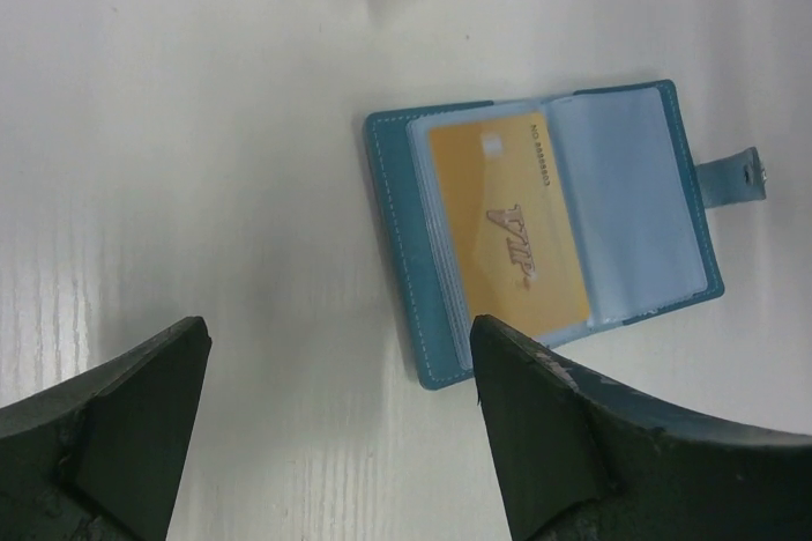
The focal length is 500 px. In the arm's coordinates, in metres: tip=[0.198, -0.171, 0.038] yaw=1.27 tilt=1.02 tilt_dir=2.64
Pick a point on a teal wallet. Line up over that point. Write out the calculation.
Teal wallet: at (638, 193)
Spot straight below the gripper: (313, 326)
Gap right in the picture ≈ 0.142 m
Gap up in the picture ≈ 0.056 m
Picture right, in the arm's axes = (cos(yaw), sin(yaw)) = (cos(1.27), sin(1.27)) = (0.296, 0.955)
Picture up, in the arm's axes = (-sin(yaw), cos(yaw)) = (-0.955, 0.296)
Move = gap right * picture right + gap up * picture up = 0.142 * (0.296, 0.955) + 0.056 * (-0.955, 0.296) = (-0.011, 0.152) m
Target = tip + move = (0.198, -0.171) + (-0.011, 0.152) = (0.187, -0.019) m
Distance to move = sqrt((-0.011)^2 + 0.152^2) = 0.152 m
Already lined up (within 0.02 m)? 0.152 >= 0.02, so no
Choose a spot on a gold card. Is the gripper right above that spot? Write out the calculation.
Gold card: at (491, 154)
Spot straight below the gripper: (313, 326)
Gap right in the picture ≈ 0.066 m
Gap up in the picture ≈ 0.064 m
Picture right, in the arm's axes = (cos(yaw), sin(yaw)) = (cos(1.27), sin(1.27)) = (0.296, 0.955)
Picture up, in the arm's axes = (-sin(yaw), cos(yaw)) = (-0.955, 0.296)
Move = gap right * picture right + gap up * picture up = 0.066 * (0.296, 0.955) + 0.064 * (-0.955, 0.296) = (-0.042, 0.082) m
Target = tip + move = (0.198, -0.171) + (-0.042, 0.082) = (0.156, -0.089) m
Distance to move = sqrt((-0.042)^2 + 0.082^2) = 0.092 m
Lined up (within 0.02 m)? 0.092 >= 0.02, so no
